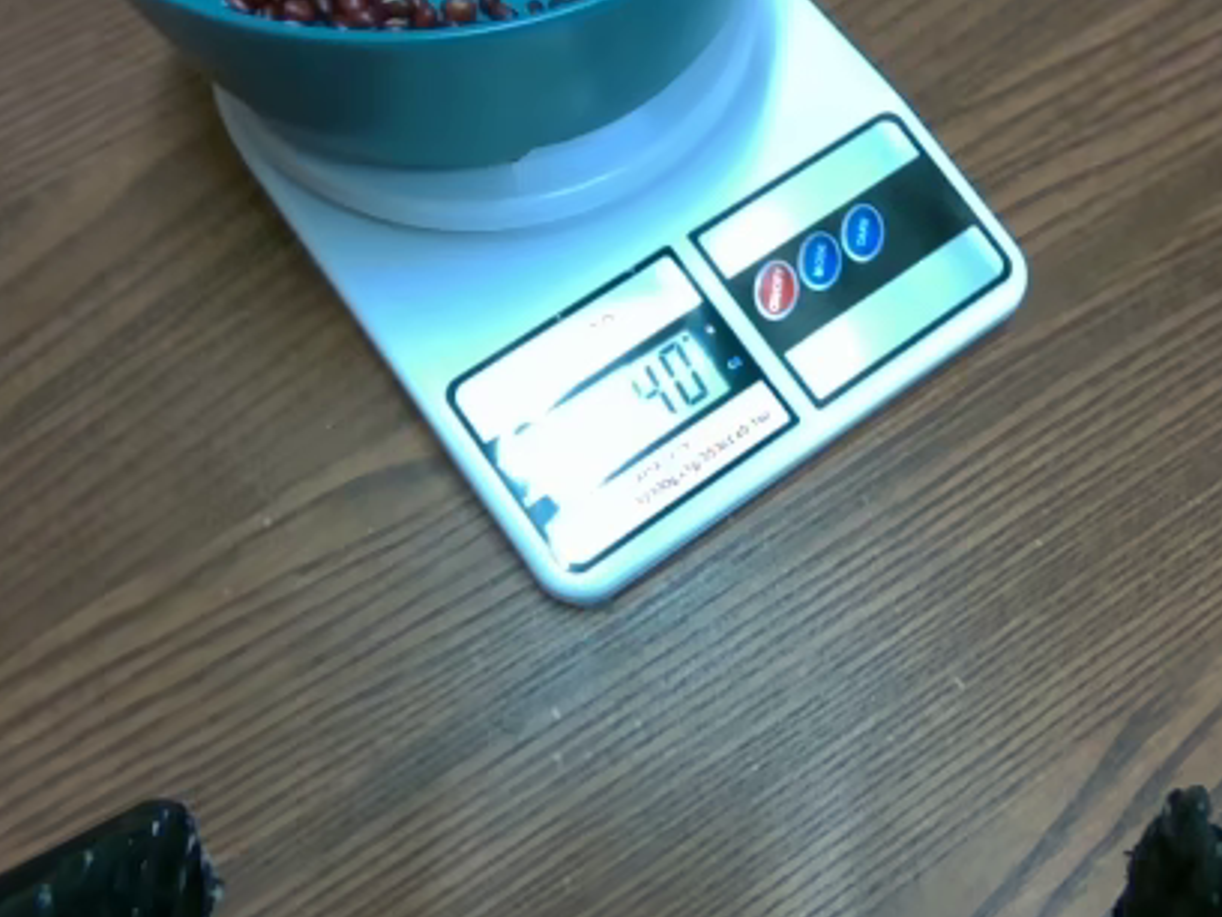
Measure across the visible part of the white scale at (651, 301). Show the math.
Physical span: about 15.0 cm
Opposite edges: (389, 363), (845, 43)
Span in the image = sqrt((845 - 389)^2 + (363 - 43)^2) = 557 px
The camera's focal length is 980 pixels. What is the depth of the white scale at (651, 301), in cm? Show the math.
Distance = focal length * physical span / span in the image = 980 * 15.0 / 557 = 26.4 cm
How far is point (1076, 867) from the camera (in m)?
0.23
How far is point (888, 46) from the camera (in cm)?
29.2
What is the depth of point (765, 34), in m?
0.26
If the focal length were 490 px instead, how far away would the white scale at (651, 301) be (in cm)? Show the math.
Distance = focal length * physical span / span in the image = 490 * 15.0 / 557 = 13.2 cm
